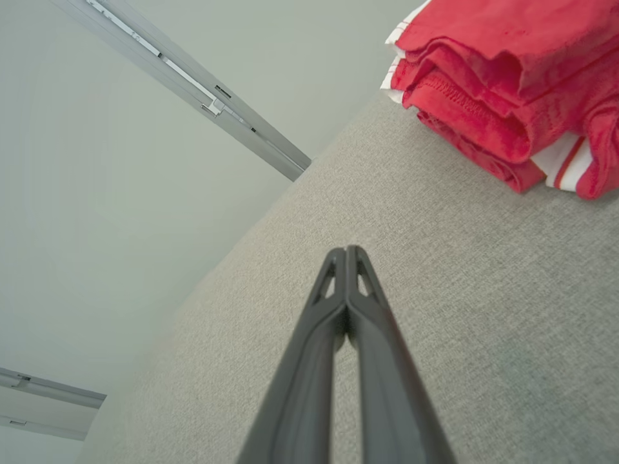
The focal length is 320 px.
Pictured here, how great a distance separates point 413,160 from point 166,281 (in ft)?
2.57

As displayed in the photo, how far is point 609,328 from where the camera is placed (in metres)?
0.11

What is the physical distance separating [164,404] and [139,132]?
1.735 ft

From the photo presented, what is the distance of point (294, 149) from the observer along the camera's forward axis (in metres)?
0.74

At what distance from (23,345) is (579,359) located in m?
1.20

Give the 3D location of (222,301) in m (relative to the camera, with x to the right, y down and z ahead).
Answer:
(-0.103, 0.084, 0.386)

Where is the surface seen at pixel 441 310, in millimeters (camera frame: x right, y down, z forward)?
(71, 43, 167)

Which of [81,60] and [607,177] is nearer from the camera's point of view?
[607,177]

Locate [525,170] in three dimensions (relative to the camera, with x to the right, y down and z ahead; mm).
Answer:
(114, -33, 158)

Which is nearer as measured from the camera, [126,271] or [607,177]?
[607,177]

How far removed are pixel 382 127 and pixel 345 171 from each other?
59 millimetres

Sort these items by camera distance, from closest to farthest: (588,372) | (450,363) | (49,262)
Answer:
(588,372)
(450,363)
(49,262)

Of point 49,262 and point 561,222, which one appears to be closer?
point 561,222

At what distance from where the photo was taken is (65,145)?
0.65 metres

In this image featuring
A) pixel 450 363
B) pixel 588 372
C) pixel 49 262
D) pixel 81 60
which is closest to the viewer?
pixel 588 372

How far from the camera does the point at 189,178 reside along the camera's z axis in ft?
2.40

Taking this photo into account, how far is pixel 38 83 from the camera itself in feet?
1.93

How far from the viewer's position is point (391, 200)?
0.24 metres

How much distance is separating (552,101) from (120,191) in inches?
31.10

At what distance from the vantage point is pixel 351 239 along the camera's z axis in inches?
9.99

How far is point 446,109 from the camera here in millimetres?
161

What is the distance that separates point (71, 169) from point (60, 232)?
161 mm

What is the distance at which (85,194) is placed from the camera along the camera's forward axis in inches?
27.99
